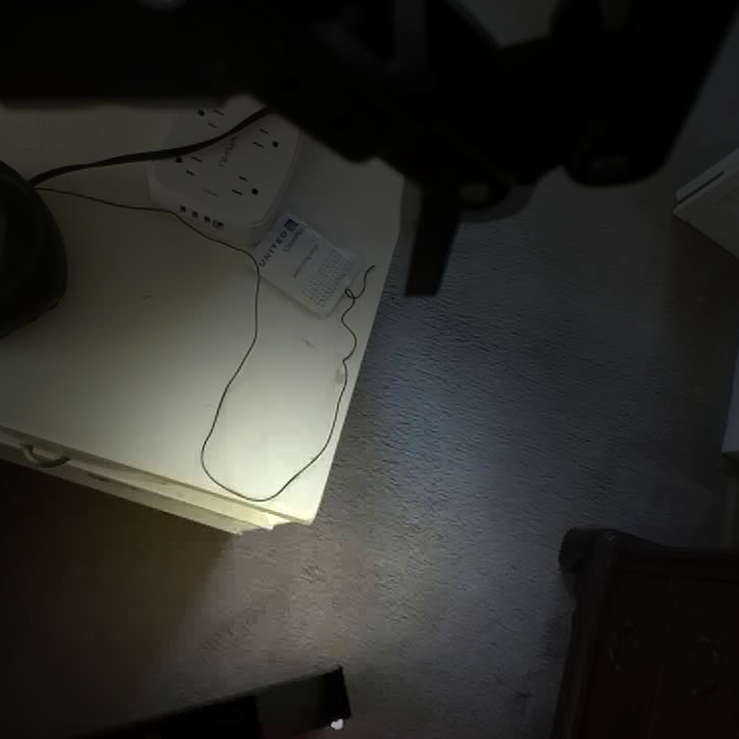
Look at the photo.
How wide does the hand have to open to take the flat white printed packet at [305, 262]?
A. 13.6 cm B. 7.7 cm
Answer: B.
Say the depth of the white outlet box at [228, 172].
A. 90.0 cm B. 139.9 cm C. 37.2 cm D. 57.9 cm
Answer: D.
